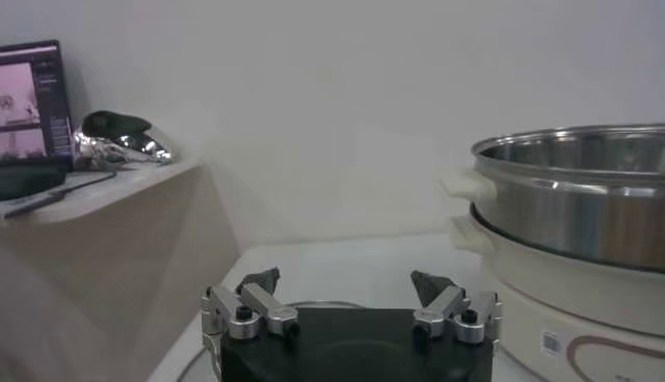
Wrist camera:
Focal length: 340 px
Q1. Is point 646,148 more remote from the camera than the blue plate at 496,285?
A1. I can't find the blue plate in this picture.

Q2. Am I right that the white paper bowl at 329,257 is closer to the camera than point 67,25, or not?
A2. I can't see the white paper bowl here.

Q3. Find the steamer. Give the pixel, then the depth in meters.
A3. 582,198, 0.26 m

